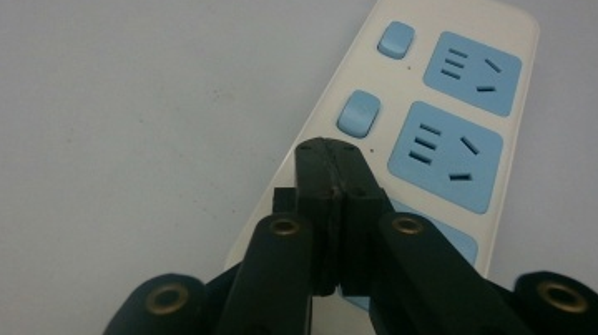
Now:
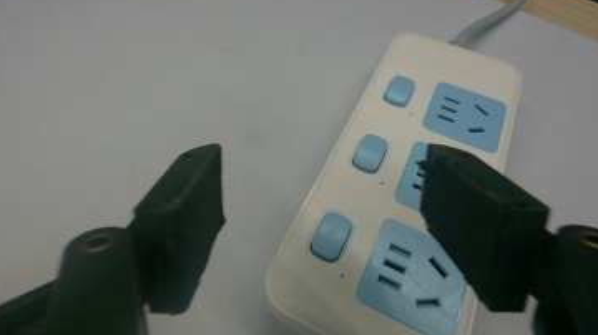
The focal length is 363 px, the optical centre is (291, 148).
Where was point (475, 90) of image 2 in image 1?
[486, 42]
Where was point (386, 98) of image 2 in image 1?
[380, 48]
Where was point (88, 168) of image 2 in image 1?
[19, 127]
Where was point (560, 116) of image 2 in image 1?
[575, 78]
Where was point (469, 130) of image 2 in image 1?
[477, 88]
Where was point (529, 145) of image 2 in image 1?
[539, 110]
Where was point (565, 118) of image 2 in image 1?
[580, 80]
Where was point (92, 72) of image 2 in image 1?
[28, 11]
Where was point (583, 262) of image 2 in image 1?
on the gripper
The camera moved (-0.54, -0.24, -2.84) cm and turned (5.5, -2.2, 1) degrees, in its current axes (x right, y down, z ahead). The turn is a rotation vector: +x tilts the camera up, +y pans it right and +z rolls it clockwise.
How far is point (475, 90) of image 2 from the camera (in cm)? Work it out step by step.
Same point in image 1: (486, 42)
Lens distortion: small
Corrected for the turn = (486, 42) rotated by (-5.5, 2.2, -1) degrees = (498, 74)
Disparity in x = 498 - 475 = 23 px
Pixels from centre = 498 - 291 = 207 px
Depth = (focal length * move right - pixels from centre * move ahead) / disparity = (363 * (-0.54) - 207 * (-2.84)) / 23 = (-196.02 - (-587.88)) / 23 = 391.86 / 23 = 17.0 cm
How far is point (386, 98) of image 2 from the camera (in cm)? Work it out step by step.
Same point in image 1: (380, 48)
Lens distortion: small
Corrected for the turn = (380, 48) rotated by (-5.5, 2.2, -1) degrees = (391, 82)
Disparity in y = 82 - 98 = -16 px
Pixels from centre = 82 - 148 = -66 px
Depth = (focal length * move down - pixels from centre * move ahead) / disparity = (363 * (-0.24) - (-66) * (-2.84)) / (-16) = (-87.12 - 187.44) / (-16) = -274.56 / (-16) = 17.2 cm
